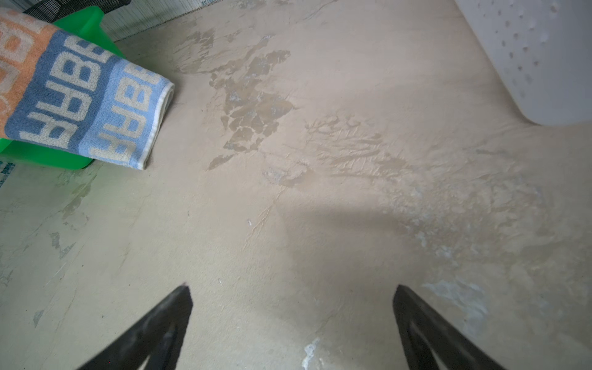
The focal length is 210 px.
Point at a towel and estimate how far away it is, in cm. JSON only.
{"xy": [83, 103], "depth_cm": 26.5}
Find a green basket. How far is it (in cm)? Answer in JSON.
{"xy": [56, 159], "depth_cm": 30.3}
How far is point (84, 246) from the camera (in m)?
0.27
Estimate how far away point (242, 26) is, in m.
0.34
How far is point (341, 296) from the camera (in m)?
0.15
